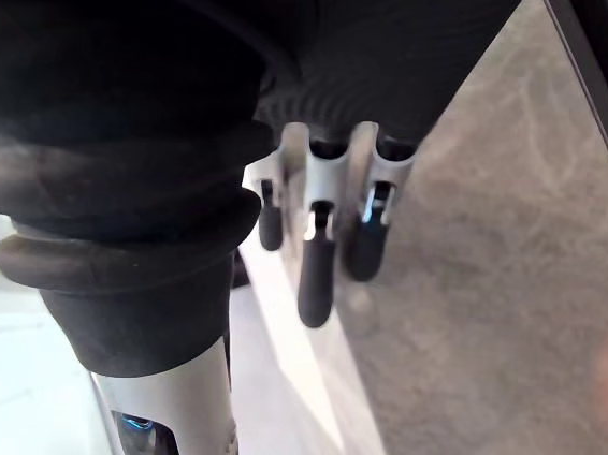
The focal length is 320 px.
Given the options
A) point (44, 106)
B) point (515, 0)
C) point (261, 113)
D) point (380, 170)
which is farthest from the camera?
point (380, 170)

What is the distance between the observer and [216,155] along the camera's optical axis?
4.8 centimetres

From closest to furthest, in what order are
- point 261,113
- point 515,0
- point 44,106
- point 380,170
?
point 44,106
point 515,0
point 261,113
point 380,170

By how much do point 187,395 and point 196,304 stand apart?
2.3 centimetres

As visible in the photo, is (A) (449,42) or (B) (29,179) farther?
(A) (449,42)

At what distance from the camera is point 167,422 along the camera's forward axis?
6.8cm

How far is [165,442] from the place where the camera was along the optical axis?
0.069 meters

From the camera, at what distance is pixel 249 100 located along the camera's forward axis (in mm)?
52

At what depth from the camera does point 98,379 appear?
6.5 cm

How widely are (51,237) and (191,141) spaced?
0.027 m

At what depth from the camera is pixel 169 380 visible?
65 mm

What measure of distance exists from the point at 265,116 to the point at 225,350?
0.196 feet

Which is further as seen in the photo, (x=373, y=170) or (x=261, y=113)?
(x=373, y=170)

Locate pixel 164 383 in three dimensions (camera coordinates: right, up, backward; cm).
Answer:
(-2.9, -3.2, -6.5)

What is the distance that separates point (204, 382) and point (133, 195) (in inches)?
1.84

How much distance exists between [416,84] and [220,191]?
0.049m

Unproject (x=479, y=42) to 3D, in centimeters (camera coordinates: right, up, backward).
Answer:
(3.3, 3.5, -6.2)

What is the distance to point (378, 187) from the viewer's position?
0.431ft

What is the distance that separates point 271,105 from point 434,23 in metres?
0.038

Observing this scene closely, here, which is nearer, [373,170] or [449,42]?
[449,42]

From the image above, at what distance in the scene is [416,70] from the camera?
69mm

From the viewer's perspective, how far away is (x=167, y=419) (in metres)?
0.068

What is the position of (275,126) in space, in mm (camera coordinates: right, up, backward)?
(-8, 28, -92)
